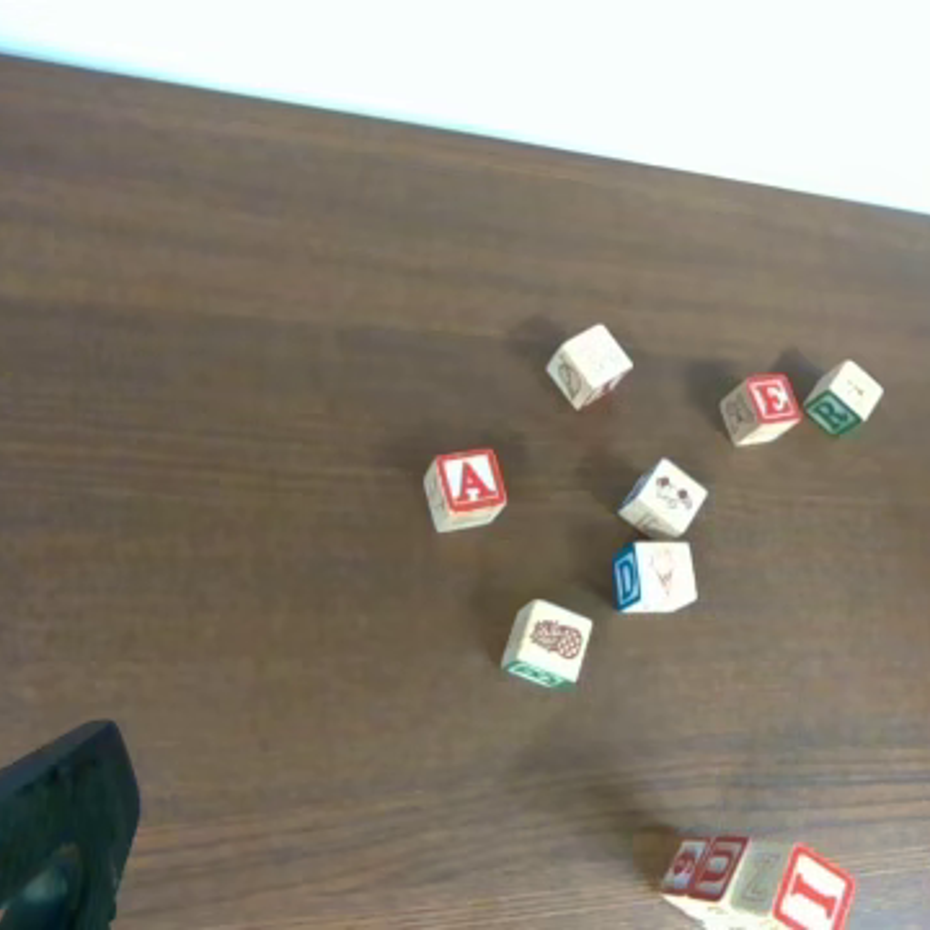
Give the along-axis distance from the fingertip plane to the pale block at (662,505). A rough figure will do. approx. 12 inches
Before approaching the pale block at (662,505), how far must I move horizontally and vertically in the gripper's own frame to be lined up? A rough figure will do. right 2 inches; down 5 inches
